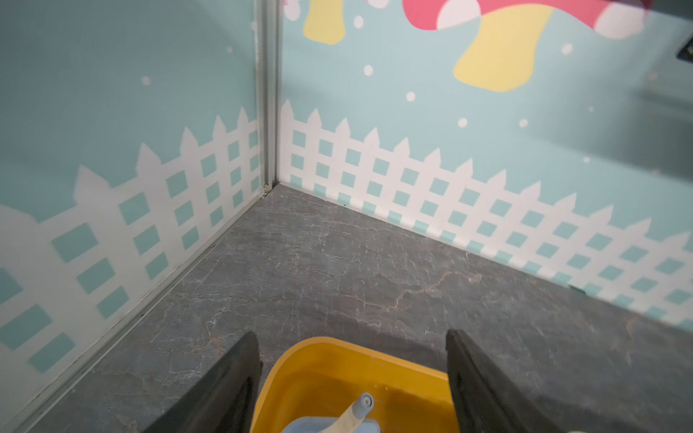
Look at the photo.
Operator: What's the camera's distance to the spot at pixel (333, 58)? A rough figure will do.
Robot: about 41 cm
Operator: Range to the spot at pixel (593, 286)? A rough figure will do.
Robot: about 49 cm
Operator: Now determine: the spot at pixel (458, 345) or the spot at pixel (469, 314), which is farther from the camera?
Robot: the spot at pixel (469, 314)
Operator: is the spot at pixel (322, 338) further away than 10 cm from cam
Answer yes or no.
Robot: yes
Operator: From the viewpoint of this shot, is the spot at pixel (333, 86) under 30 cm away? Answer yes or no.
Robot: no
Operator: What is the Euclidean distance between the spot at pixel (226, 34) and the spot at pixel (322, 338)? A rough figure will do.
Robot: about 39 cm
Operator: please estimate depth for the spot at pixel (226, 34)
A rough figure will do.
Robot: about 34 cm
